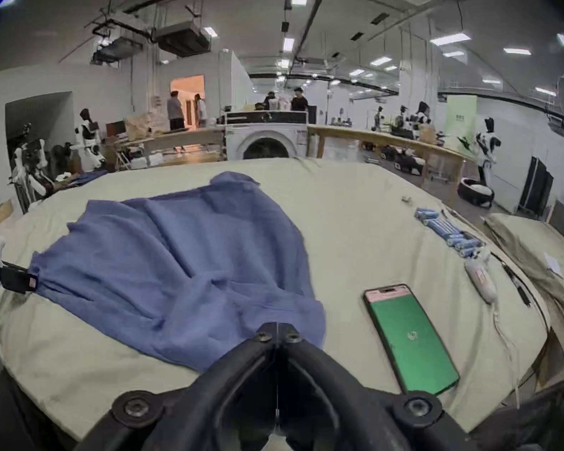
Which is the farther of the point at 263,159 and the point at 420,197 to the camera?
the point at 263,159

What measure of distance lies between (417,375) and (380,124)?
6837 millimetres

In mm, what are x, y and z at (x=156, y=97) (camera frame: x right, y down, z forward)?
(-3754, -3968, 4608)

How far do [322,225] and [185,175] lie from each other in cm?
62.8

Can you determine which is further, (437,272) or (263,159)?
(263,159)

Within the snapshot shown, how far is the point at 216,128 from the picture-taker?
135.5 cm

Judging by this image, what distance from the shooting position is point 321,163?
928 mm

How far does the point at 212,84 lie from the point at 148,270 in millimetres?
6620

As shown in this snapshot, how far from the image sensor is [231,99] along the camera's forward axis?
5269 mm

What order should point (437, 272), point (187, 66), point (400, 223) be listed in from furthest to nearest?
point (187, 66) > point (400, 223) > point (437, 272)

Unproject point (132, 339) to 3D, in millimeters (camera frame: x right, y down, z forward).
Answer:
(-166, 124, 160)

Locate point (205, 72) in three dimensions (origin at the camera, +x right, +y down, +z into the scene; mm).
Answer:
(-2255, -4640, 4678)

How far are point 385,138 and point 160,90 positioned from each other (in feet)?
21.904

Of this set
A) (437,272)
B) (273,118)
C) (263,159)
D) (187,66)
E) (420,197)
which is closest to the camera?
(437,272)

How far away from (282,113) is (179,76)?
5.920 m

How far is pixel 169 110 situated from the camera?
13.364 feet

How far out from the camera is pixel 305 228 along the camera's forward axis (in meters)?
0.398

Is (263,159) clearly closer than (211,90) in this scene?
Yes

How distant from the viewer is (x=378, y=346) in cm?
18.2

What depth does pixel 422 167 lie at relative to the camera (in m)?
3.307

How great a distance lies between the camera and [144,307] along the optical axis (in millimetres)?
198

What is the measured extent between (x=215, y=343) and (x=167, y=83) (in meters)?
7.238

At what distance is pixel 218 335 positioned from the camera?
0.176 meters
